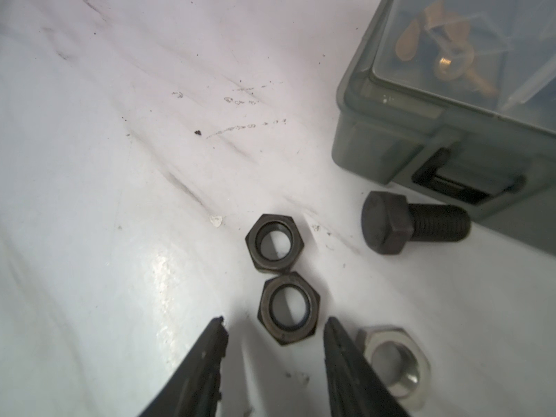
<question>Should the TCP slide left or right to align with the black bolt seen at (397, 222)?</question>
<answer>right</answer>
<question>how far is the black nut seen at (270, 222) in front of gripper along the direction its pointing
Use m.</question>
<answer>0.027</answer>
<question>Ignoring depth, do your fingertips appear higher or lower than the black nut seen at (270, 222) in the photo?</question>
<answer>lower</answer>
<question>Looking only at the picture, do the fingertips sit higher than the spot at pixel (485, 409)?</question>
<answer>yes</answer>
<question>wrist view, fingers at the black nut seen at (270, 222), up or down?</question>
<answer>up</answer>
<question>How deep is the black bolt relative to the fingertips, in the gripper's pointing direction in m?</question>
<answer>0.014</answer>
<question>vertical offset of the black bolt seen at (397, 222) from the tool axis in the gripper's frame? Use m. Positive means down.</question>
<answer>-0.039</answer>
